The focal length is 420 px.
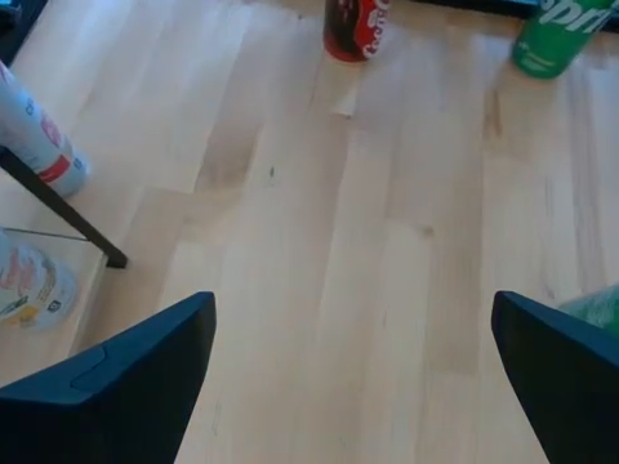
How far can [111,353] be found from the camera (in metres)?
0.070

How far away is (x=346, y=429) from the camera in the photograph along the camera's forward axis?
1.090 ft

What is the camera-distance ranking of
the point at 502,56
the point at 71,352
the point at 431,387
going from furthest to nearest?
the point at 502,56 → the point at 431,387 → the point at 71,352

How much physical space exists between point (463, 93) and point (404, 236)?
19.0 cm

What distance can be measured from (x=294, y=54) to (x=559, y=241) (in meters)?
0.342

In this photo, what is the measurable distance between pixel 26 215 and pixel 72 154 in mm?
75

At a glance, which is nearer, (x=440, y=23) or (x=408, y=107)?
(x=408, y=107)

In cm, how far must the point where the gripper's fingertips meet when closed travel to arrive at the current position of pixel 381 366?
26.4

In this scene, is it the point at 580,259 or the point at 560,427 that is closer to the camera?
the point at 560,427

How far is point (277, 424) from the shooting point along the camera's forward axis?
332 mm

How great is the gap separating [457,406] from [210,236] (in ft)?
0.855

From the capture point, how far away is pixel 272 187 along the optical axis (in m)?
0.412

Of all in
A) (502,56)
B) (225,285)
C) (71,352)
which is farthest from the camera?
(502,56)

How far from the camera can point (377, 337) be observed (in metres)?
0.360

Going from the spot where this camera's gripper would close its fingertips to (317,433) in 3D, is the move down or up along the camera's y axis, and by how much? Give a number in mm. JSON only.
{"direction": "down", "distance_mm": 141}

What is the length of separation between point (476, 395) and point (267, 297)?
19.5cm

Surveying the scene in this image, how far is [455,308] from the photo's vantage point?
372mm

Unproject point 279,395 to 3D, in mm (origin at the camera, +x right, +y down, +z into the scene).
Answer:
(-25, 134, 340)

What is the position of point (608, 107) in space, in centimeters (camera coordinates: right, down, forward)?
(33.5, -14.0, 46.5)

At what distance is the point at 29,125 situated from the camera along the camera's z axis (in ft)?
1.055

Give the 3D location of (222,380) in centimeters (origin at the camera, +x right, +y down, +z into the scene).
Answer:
(-7.2, 12.3, 34.3)

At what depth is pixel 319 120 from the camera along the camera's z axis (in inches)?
17.49

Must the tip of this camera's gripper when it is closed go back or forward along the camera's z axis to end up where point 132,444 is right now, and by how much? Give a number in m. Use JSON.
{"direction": "back", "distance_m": 0.041}

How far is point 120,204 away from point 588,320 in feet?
1.323

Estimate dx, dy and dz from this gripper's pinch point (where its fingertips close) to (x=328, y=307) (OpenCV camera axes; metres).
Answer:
(0.006, 0.046, 0.260)

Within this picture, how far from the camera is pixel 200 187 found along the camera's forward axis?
41.0 cm
